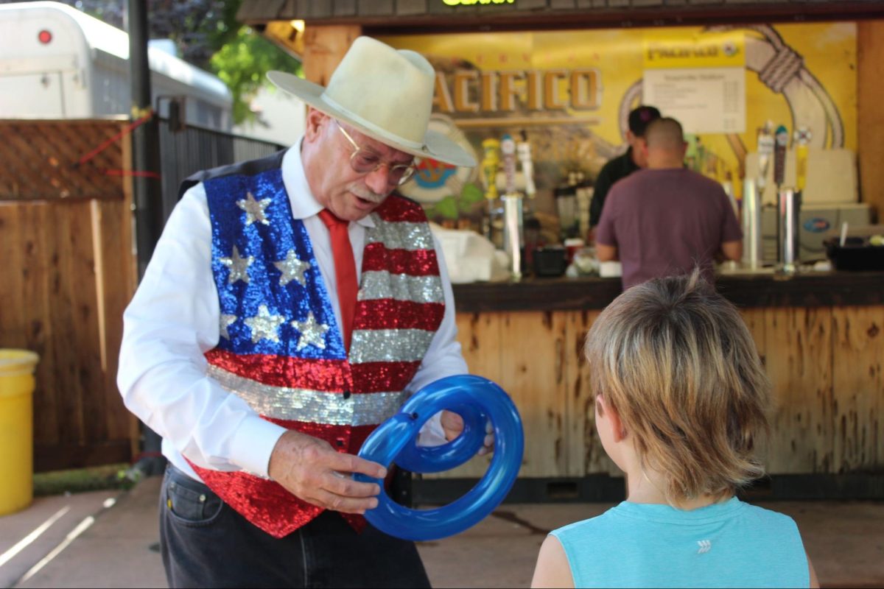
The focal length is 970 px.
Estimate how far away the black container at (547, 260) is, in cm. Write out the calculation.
Opposite edges: (532, 262), (568, 262)
True span: about 19.1 cm
Span in pixels = 568 - 532 = 36 px
Depth = focal length * true span / span in pixels = 970 * 19.1 / 36 = 514.6 cm
